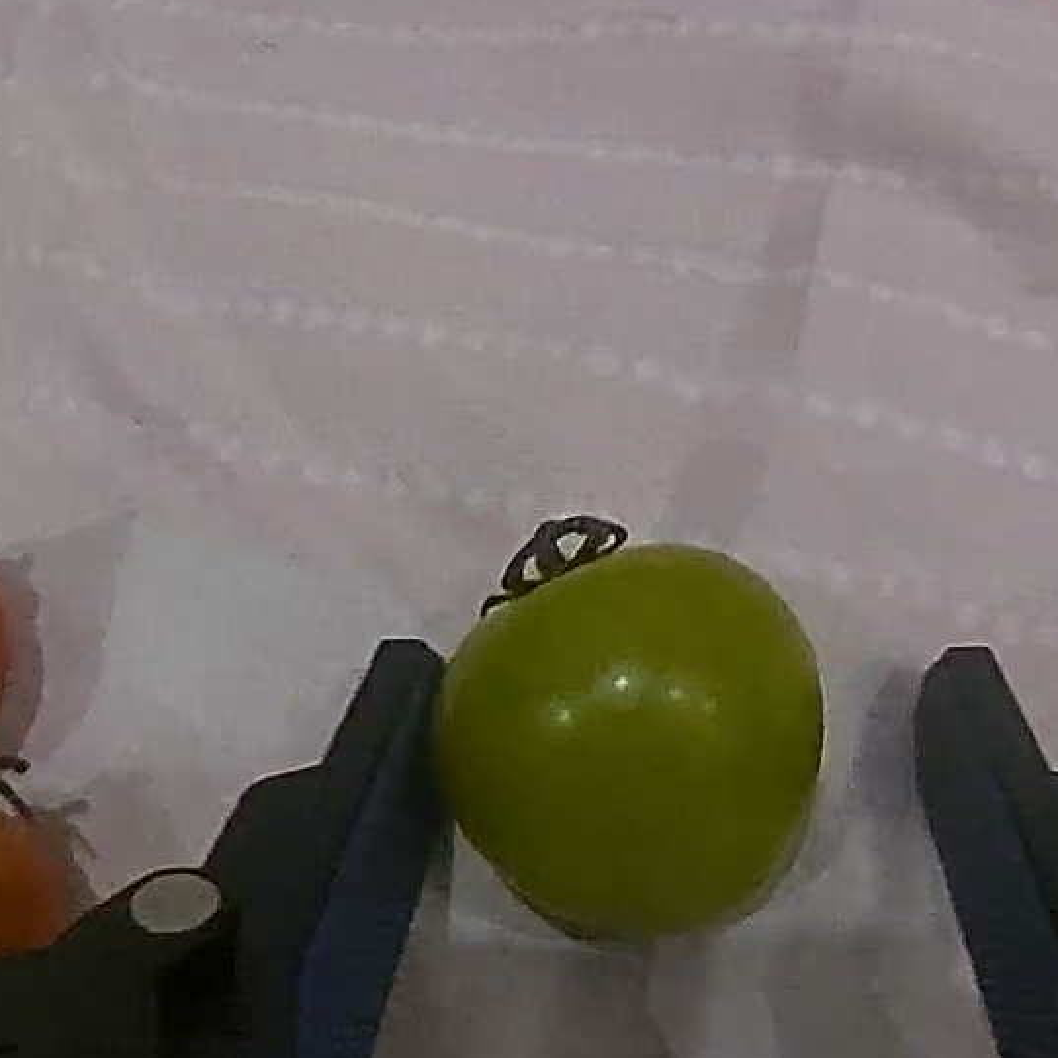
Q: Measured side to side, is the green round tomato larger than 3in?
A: No.
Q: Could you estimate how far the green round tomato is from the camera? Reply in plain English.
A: The camera is separated from the green round tomato by 3.7in.
